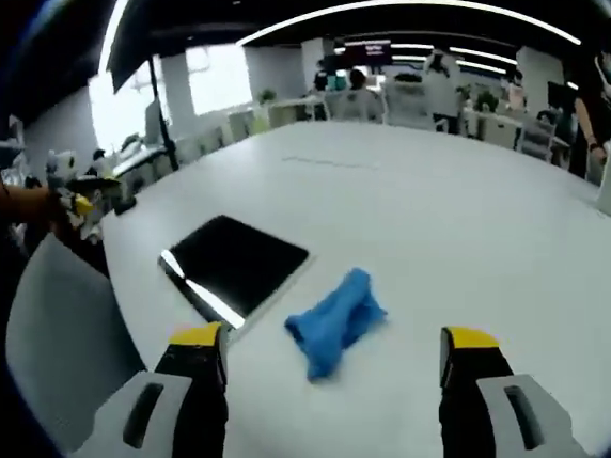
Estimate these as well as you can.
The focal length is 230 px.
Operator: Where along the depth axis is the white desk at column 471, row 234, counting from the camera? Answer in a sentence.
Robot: The estimated depth of the white desk at column 471, row 234 from the camera is 28.3 centimetres.
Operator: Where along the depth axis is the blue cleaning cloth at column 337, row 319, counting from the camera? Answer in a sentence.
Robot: The estimated depth of the blue cleaning cloth at column 337, row 319 from the camera is 18.2 centimetres.
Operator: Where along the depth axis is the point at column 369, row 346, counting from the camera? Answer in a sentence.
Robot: The estimated depth of the point at column 369, row 346 from the camera is 18.5 centimetres.
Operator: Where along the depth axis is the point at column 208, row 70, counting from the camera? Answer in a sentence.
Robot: The estimated depth of the point at column 208, row 70 from the camera is 389.9 centimetres.
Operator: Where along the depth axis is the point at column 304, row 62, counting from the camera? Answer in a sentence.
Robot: The estimated depth of the point at column 304, row 62 from the camera is 545.7 centimetres.
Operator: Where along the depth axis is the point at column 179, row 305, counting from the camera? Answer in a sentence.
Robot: The estimated depth of the point at column 179, row 305 from the camera is 25.0 centimetres.
